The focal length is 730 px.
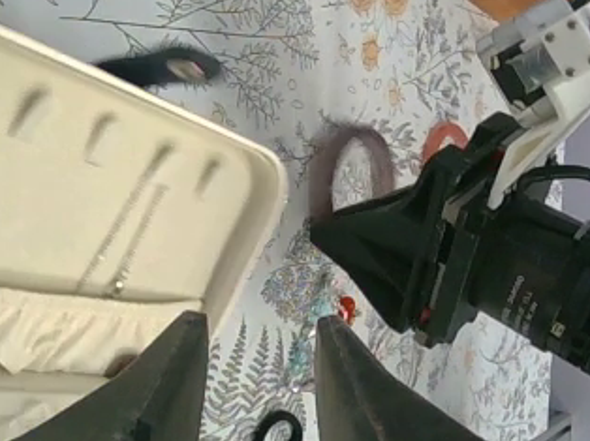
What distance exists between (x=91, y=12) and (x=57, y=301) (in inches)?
4.51

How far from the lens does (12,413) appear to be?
24.1 centimetres

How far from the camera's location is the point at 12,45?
0.21 metres

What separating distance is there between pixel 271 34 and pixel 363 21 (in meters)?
0.09

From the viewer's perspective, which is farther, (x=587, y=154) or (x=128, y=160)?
(x=587, y=154)

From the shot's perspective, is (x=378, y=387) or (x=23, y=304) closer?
(x=378, y=387)

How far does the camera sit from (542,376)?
75.6 cm

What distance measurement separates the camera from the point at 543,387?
30.06 inches

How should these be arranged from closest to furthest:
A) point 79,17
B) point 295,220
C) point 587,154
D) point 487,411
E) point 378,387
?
point 378,387 → point 79,17 → point 295,220 → point 487,411 → point 587,154

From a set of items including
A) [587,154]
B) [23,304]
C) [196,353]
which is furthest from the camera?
[587,154]

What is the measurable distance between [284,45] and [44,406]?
0.22 m

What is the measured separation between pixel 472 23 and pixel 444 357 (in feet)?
0.85

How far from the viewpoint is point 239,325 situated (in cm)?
36.6

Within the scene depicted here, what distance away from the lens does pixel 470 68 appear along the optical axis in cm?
57.4

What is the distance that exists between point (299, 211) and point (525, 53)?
0.544 ft

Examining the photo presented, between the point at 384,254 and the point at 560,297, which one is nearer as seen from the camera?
the point at 560,297

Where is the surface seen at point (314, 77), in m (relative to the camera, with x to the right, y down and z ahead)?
(0.011, -0.079, 0.408)

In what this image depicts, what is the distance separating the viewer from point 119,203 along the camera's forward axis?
10.13 inches

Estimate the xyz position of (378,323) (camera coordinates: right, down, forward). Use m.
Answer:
(0.054, 0.067, 0.478)

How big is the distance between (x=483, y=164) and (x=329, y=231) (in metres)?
0.10

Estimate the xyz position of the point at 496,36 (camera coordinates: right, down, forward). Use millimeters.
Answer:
(75, -68, 275)

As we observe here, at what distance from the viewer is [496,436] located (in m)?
0.66

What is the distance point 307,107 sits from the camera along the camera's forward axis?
1.325ft
